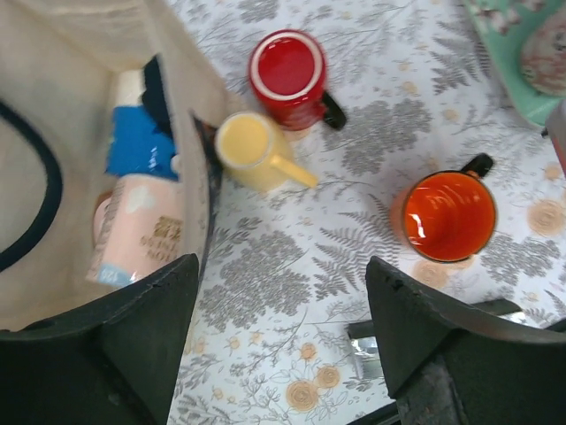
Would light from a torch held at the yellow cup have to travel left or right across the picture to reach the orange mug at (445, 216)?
right
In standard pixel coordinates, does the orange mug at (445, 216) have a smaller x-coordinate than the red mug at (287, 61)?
no
